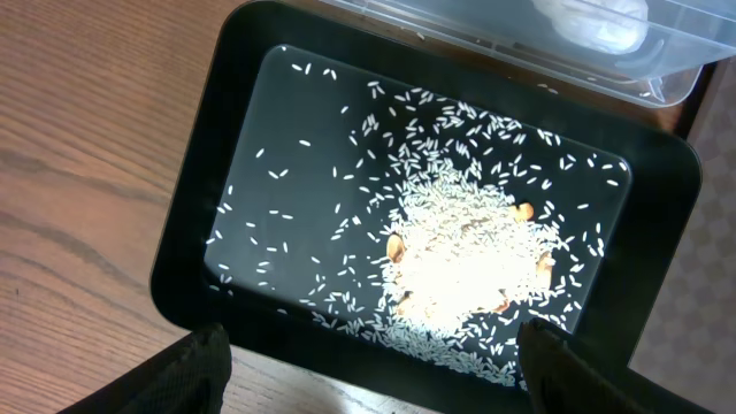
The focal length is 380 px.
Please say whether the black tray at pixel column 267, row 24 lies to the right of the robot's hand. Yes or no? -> no
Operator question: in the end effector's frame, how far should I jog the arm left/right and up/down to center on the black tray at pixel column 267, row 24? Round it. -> left 0.06 meters, up 0.07 meters
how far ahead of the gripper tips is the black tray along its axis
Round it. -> 0.17 meters
